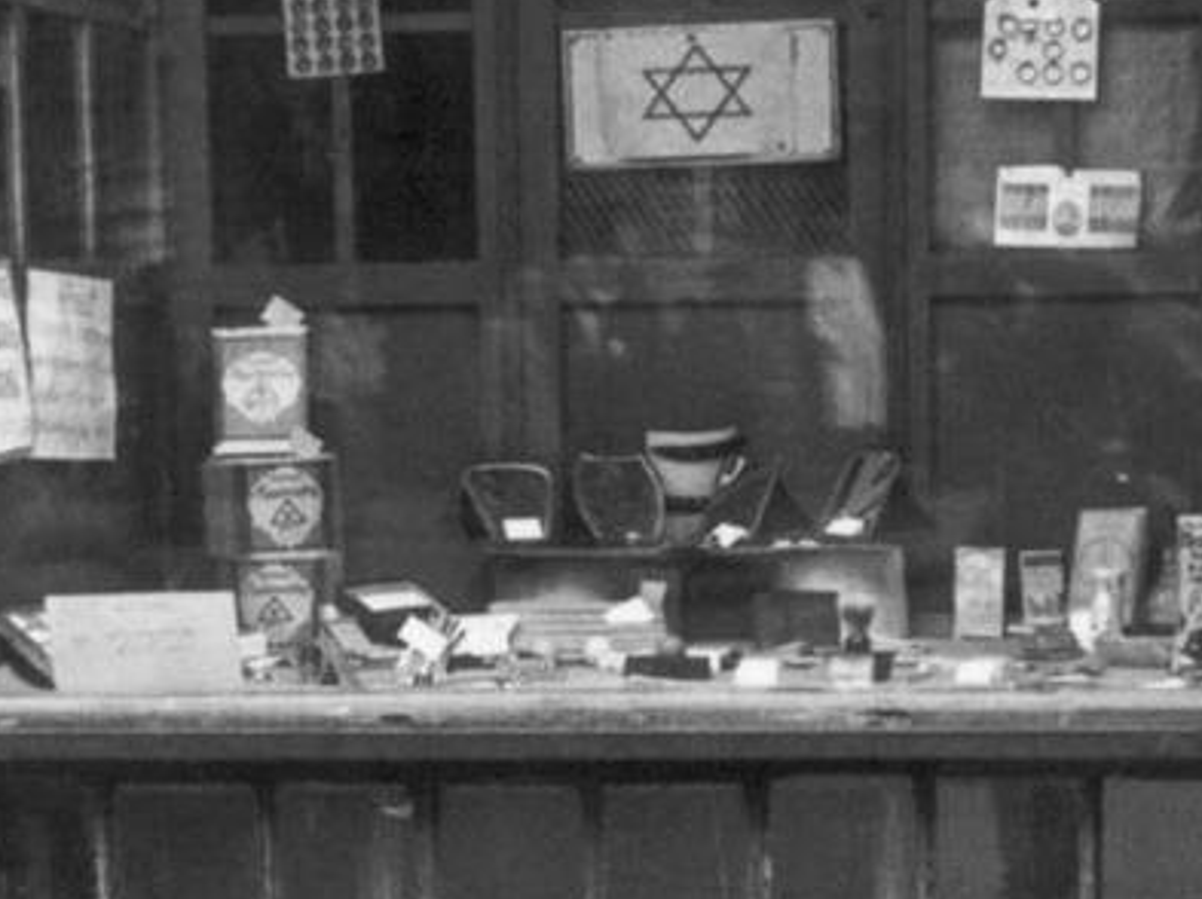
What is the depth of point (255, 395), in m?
6.574
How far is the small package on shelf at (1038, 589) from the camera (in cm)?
643.4
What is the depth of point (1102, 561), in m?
6.398
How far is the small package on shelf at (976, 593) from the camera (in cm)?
644.5
